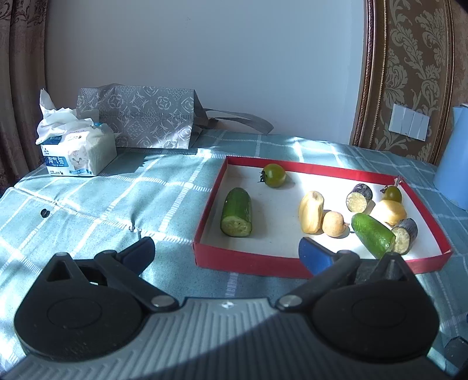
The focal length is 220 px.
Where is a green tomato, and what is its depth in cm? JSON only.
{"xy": [273, 174], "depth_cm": 30.3}
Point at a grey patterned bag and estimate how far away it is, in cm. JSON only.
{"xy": [148, 116], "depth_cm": 40.6}
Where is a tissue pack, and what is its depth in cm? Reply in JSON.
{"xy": [82, 152], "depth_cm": 30.2}
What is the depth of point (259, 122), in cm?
50.4
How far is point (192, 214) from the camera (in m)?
0.27
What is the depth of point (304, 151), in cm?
44.8
